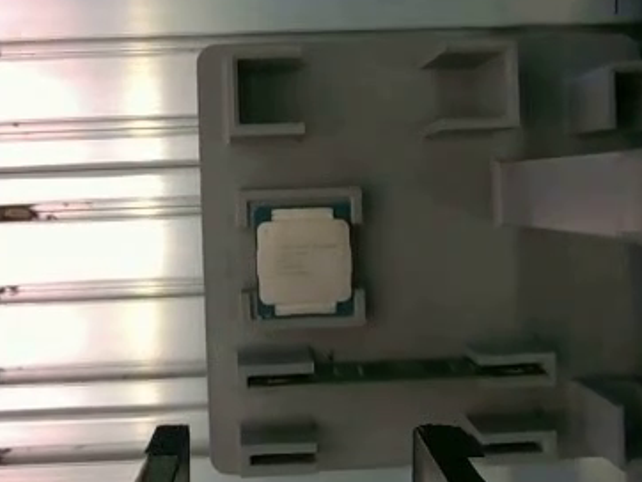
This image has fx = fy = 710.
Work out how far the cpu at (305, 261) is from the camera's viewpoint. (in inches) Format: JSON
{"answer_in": 12.8}
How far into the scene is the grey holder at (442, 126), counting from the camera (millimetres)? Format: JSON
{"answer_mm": 312}
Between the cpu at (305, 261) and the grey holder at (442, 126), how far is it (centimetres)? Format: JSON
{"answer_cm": 8.6}
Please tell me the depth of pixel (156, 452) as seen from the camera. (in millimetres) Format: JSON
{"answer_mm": 138}
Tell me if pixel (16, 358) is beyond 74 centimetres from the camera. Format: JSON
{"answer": false}
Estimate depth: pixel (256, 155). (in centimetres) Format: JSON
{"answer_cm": 33.3}
